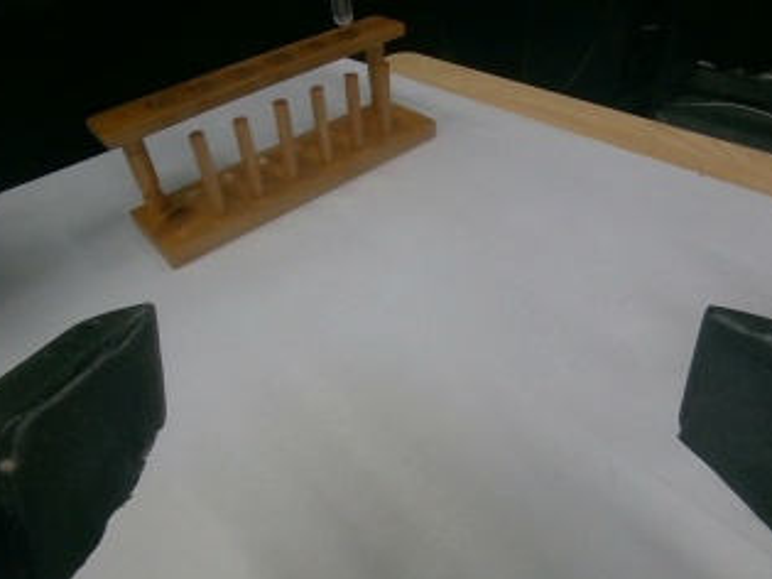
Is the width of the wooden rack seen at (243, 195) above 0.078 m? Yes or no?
Yes.
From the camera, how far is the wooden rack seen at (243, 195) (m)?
0.380
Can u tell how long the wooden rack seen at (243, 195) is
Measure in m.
0.208
